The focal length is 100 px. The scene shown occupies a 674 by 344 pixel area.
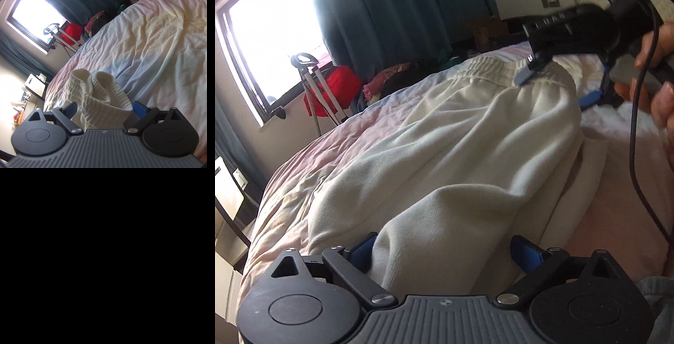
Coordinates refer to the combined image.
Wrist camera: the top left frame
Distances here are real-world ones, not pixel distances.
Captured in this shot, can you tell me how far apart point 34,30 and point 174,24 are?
211.1cm

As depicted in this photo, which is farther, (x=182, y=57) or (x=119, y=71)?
(x=119, y=71)

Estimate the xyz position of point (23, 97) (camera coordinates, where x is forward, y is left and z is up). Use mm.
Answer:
(1313, 1560, -319)

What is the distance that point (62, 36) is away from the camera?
1046 mm

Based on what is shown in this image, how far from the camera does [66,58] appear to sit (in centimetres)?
172.7

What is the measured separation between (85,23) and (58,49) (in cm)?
71.6

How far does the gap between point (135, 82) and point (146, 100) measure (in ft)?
0.177

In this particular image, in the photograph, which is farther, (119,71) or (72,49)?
(72,49)

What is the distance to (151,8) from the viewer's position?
32.9 cm

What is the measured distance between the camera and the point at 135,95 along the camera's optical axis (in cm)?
20.3

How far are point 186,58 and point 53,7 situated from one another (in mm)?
1720

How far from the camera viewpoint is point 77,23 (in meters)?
1.274

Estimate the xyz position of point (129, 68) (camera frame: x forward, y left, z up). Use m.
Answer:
(0.256, -0.065, 0.032)

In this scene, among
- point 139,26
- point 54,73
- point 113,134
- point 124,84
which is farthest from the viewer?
point 54,73

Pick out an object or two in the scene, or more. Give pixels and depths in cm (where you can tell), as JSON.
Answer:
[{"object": "bed sheet", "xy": [155, 51], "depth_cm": 22.5}, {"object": "bunched ribbed waistband", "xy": [98, 90]}]

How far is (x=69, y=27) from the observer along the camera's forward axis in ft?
3.613

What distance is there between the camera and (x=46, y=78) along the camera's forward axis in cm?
168.9

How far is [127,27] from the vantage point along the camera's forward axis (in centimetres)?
38.2
